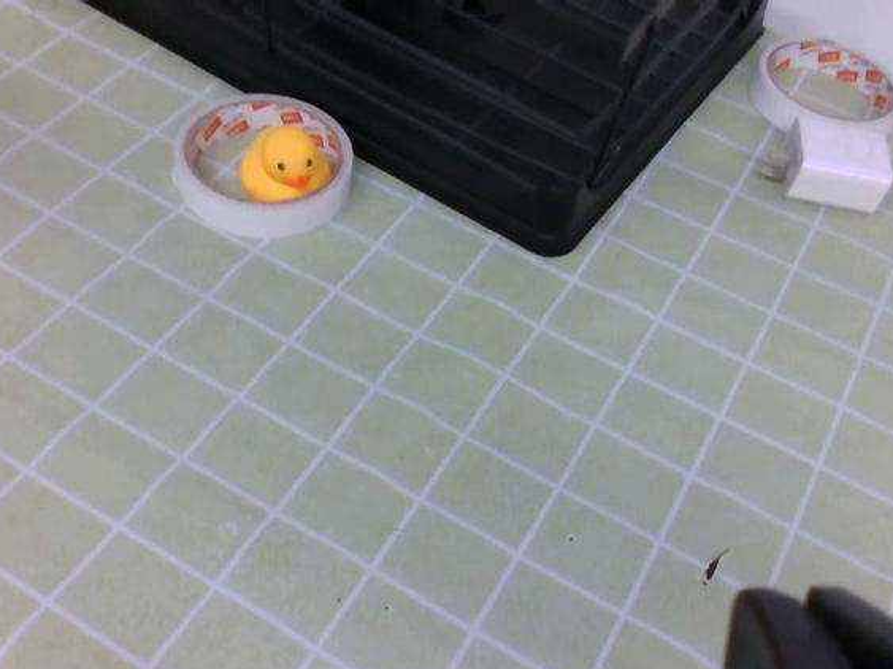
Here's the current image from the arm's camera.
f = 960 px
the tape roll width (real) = 9.3 centimetres
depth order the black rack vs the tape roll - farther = The black rack
